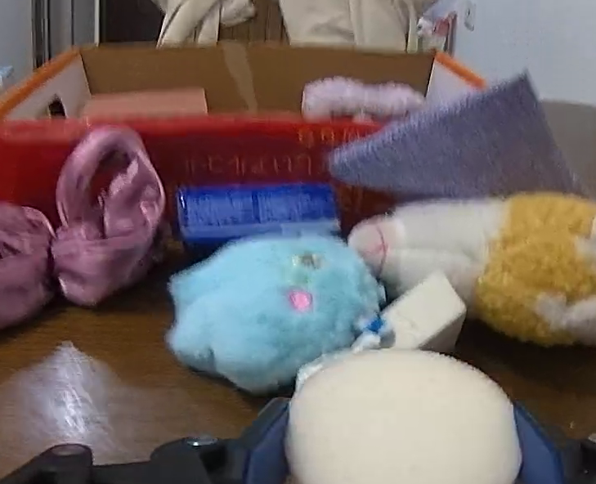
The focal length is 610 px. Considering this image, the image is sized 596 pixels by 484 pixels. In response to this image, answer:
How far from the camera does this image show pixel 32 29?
3192mm

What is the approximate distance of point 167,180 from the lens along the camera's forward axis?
0.316 m

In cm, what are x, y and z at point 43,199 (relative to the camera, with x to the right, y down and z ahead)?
(-13.9, -2.4, 31.1)

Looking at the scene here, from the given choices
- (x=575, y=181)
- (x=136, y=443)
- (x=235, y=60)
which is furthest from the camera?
(x=235, y=60)

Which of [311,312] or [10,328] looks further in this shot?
[10,328]

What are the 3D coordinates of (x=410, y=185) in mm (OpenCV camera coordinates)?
(48, -24, 257)

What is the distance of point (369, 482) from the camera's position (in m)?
0.114

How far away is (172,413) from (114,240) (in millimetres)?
83

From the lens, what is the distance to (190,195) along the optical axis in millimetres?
283

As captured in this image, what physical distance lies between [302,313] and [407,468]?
0.112m

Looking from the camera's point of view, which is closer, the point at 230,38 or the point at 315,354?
the point at 315,354

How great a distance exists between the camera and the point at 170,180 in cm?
31.6

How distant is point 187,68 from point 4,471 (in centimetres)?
39.4

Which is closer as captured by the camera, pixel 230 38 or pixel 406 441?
pixel 406 441

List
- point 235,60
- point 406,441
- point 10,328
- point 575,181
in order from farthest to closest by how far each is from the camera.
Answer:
point 235,60 → point 10,328 → point 575,181 → point 406,441

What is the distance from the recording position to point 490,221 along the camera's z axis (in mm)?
228

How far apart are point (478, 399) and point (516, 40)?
157.6 cm

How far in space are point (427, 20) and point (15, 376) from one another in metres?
2.058

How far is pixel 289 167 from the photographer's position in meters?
0.323

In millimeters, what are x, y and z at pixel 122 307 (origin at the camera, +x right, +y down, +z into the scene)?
(-83, 30, 278)

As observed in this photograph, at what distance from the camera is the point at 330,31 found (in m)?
1.119

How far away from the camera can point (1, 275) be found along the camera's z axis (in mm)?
248

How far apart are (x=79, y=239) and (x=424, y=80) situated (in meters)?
0.368
